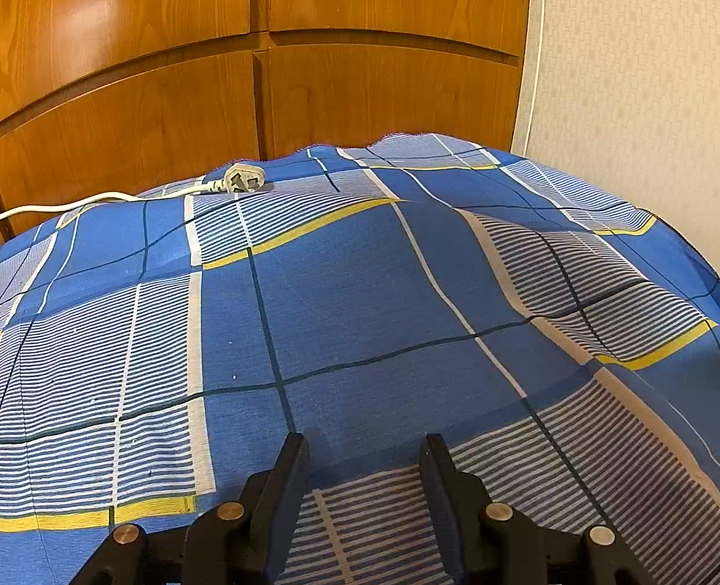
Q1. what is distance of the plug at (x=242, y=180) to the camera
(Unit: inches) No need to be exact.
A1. Close to 12 in.

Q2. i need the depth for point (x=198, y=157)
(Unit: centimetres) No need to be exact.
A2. 38 cm, roughly.

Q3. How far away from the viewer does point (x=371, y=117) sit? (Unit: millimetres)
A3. That's 432 mm.

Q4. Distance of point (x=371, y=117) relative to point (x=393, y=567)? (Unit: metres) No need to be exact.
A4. Roughly 0.47 m in a straight line.

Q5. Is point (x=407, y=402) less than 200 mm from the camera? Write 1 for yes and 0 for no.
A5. 1

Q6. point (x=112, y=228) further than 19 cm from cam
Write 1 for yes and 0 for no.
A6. 1

